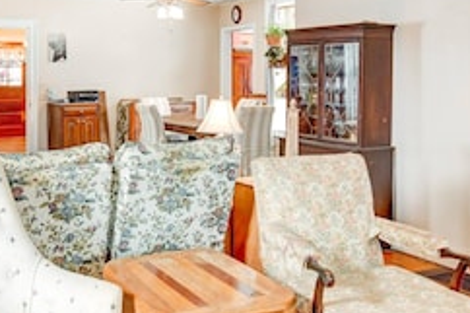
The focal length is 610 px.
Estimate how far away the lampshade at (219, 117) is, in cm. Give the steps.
Edges: (196, 130), (242, 130)
True size ≈ 36.2 cm
Size in the image = 242 - 196 = 46 px
Depth = focal length · true size / size in the image = 610 · 36.2 / 46 = 480.0 cm
